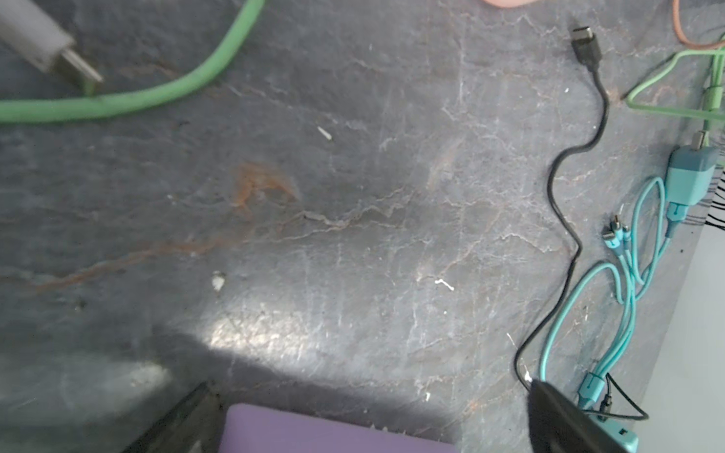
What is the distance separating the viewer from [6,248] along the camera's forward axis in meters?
0.07

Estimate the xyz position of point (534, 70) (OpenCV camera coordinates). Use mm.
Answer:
(85, -72, 154)

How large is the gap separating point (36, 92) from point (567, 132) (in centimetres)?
22.3

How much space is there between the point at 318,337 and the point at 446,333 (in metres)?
0.07

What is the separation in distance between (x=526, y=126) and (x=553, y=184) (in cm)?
4.8

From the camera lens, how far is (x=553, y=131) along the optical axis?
176 millimetres

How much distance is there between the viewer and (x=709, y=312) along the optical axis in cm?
48.0

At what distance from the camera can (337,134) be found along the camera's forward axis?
10.6 cm

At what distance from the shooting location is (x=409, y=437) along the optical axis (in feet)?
0.54

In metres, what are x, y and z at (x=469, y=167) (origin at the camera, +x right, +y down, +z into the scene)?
(0.049, -0.025, 0.146)

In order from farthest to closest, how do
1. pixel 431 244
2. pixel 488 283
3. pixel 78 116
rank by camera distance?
1. pixel 488 283
2. pixel 431 244
3. pixel 78 116

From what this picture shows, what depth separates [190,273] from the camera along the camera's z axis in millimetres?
94

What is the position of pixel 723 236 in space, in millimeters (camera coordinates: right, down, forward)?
(553, 13, 477)

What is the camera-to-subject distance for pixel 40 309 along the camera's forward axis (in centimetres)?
7.9

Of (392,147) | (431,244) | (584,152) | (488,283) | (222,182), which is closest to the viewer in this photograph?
(222,182)

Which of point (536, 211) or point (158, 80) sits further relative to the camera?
point (536, 211)

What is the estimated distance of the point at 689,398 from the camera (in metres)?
0.49

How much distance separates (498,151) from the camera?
0.506 feet

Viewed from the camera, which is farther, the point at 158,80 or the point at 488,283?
the point at 488,283

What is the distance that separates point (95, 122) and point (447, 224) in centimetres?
12.4

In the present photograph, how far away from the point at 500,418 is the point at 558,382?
0.275ft

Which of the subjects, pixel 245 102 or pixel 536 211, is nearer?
pixel 245 102

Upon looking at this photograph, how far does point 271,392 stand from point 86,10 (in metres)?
0.11
